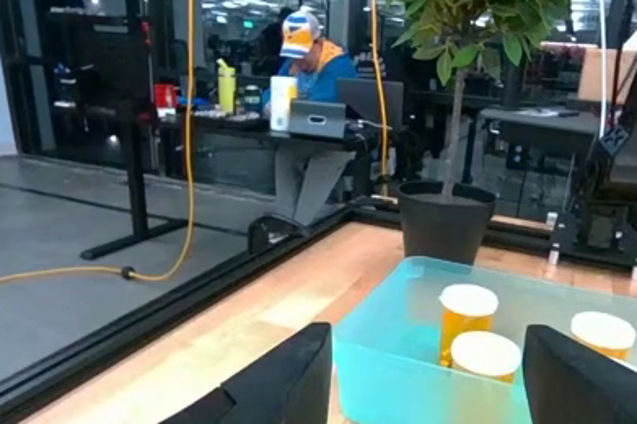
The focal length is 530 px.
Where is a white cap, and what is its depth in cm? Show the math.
Position in the image: (468, 300)
Opposite edges: (440, 300), (497, 300)
Apparent size = 497 - 440 = 57 px
Physical size ~ 4.6 cm
Distance = focal length * physical size / apparent size = 530 * 4.6 / 57 = 42.8 cm
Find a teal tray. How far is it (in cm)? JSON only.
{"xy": [458, 411], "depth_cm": 33.2}
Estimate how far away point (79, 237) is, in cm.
309.9
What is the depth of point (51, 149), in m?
4.862
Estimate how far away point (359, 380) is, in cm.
35.3
